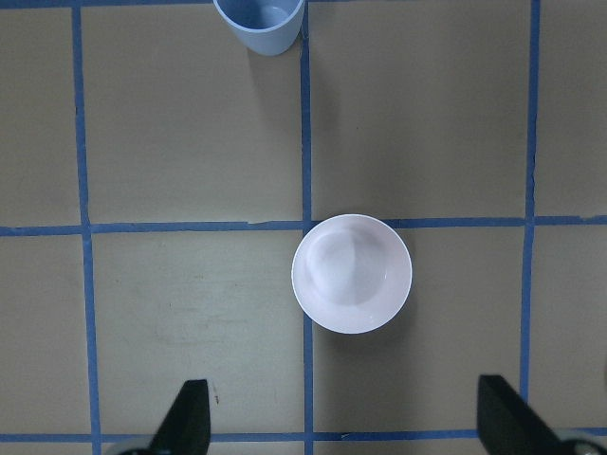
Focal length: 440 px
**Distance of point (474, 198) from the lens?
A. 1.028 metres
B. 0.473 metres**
B. 0.473 metres

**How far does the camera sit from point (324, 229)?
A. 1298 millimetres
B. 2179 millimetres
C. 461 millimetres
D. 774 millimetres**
C. 461 millimetres

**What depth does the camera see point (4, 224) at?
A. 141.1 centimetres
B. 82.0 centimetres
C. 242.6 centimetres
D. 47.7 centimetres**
D. 47.7 centimetres

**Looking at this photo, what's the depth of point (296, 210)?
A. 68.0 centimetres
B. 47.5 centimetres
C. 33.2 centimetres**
B. 47.5 centimetres

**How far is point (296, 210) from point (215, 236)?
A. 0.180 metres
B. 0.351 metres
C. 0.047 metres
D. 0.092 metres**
D. 0.092 metres

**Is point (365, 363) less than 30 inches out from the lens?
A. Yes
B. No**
A. Yes

